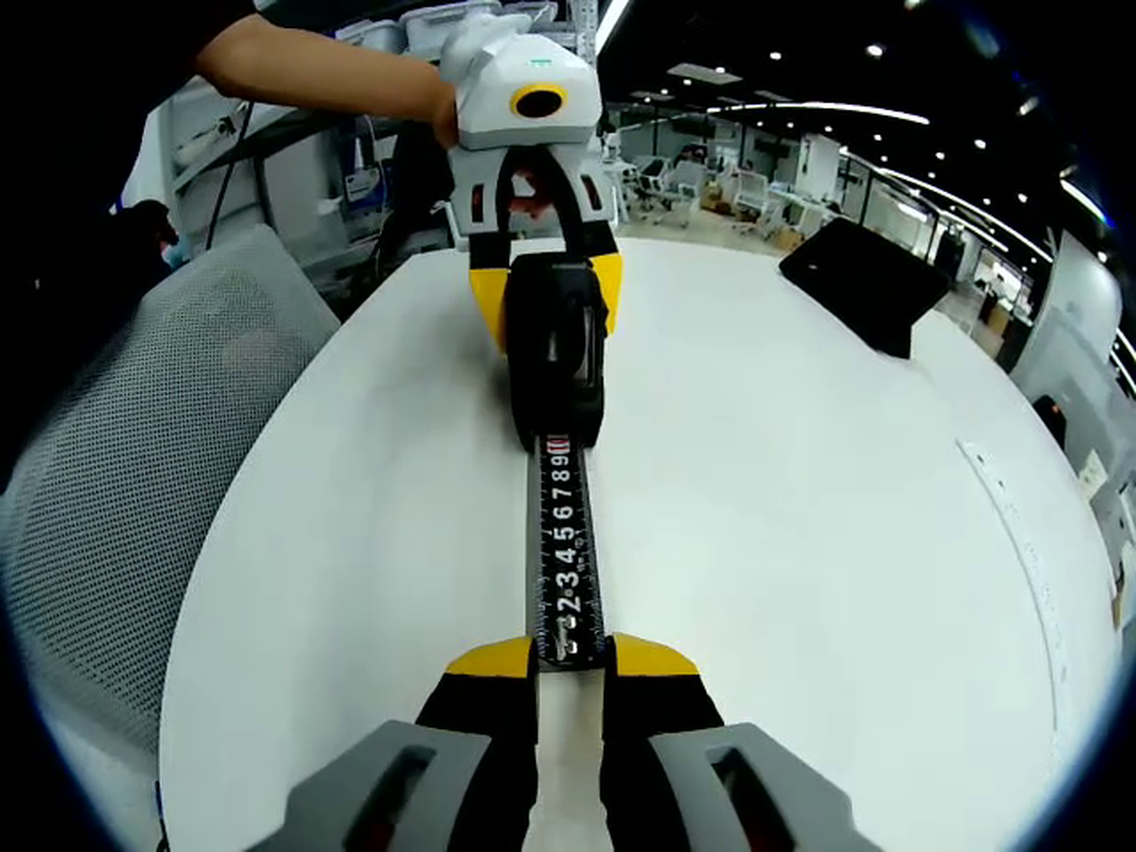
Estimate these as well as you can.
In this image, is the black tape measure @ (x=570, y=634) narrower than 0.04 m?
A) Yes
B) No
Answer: A)
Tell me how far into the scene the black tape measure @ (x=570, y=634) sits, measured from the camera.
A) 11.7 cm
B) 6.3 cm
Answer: A)
